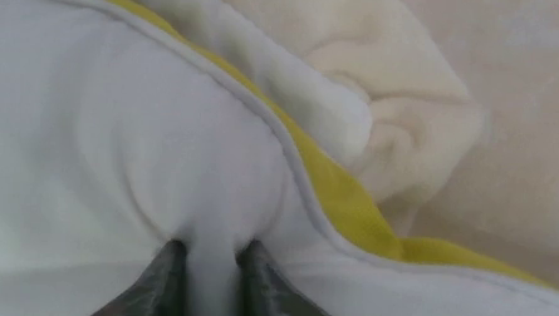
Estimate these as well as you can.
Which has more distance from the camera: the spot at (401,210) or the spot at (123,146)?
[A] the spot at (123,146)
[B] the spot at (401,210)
B
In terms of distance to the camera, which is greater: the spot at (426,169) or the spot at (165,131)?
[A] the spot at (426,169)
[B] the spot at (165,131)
A
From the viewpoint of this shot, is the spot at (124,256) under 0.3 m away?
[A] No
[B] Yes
B
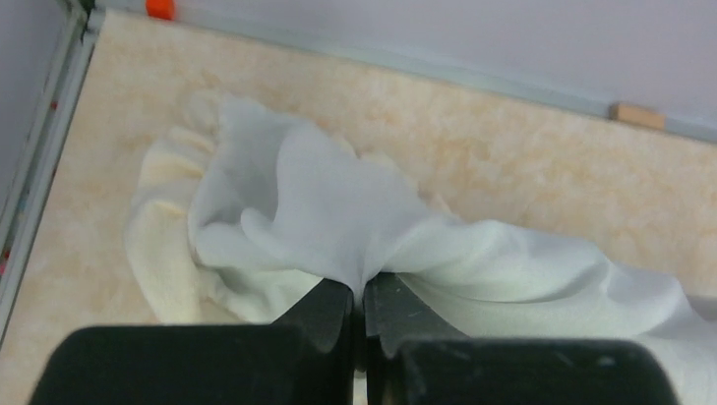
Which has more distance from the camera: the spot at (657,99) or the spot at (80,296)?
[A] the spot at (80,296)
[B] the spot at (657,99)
B
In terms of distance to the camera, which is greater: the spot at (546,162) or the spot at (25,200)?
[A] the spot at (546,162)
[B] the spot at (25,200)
A
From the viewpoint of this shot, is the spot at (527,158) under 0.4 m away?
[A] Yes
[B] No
B
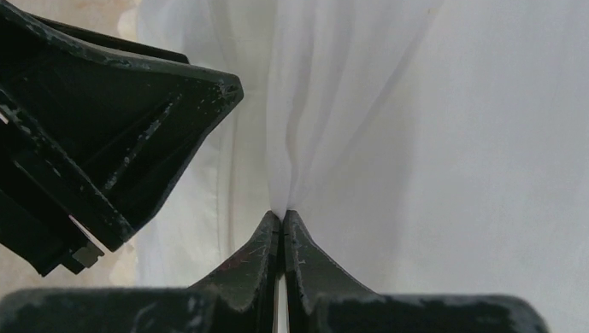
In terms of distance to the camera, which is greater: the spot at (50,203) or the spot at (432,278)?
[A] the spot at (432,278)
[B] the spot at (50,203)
A
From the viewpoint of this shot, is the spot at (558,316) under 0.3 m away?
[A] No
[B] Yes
B
